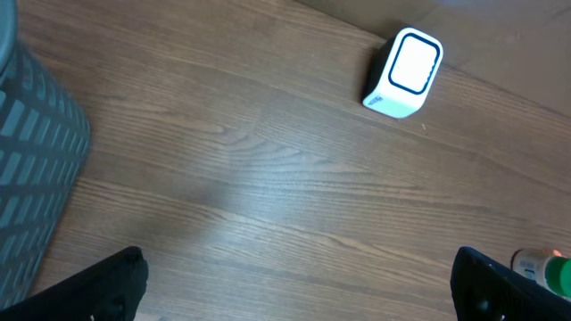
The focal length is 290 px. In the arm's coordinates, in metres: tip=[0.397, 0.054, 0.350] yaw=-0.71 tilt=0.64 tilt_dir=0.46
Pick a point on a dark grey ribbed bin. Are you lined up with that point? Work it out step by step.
Dark grey ribbed bin: pixel (45, 125)
Where the gripper would land if it went straight down: (219, 211)
Offset right in the picture ≈ -0.160 m
Offset up in the picture ≈ 0.080 m
Picture right, in the arm's axes = (cos(yaw), sin(yaw)) = (cos(-0.71), sin(-0.71)) = (0.758, -0.652)
Picture up, in the arm's axes = (-sin(yaw), cos(yaw)) = (0.652, 0.758)
Move = offset right * picture right + offset up * picture up = -0.160 * (0.758, -0.652) + 0.080 * (0.652, 0.758) = (-0.069, 0.165) m
New position = tip + move = (0.397, 0.054) + (-0.069, 0.165) = (0.328, 0.219) m
Distance to move = sqrt((-0.069)^2 + 0.165^2) = 0.179 m
Lined up (within 0.02 m)? 0.179 >= 0.02, so no
